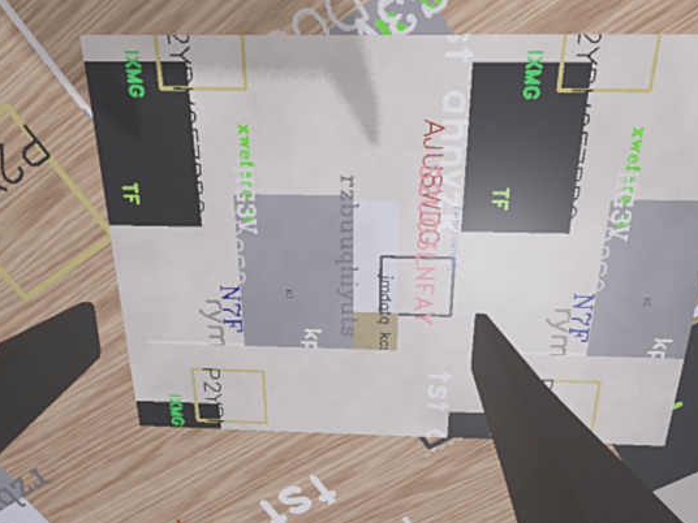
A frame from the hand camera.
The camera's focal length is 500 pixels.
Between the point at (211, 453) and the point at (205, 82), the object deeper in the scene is the point at (211, 453).
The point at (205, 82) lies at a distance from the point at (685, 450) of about 31.8 centimeters.
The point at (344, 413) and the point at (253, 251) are 10.5 centimeters apart.
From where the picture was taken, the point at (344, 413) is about 28.1 centimeters away.
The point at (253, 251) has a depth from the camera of 25.4 centimeters.
